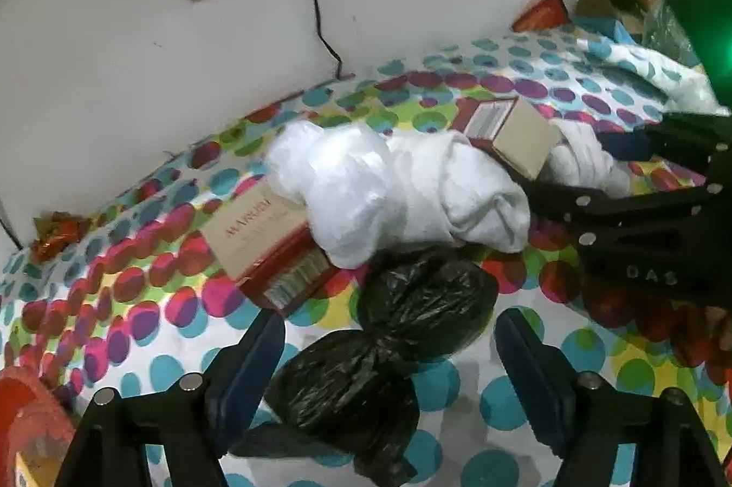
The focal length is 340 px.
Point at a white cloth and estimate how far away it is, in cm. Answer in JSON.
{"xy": [414, 188], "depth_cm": 13.4}
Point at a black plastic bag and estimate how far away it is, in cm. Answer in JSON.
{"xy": [348, 393], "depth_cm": 10.4}
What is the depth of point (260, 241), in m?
0.127
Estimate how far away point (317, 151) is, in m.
0.117
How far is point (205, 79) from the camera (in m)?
0.213
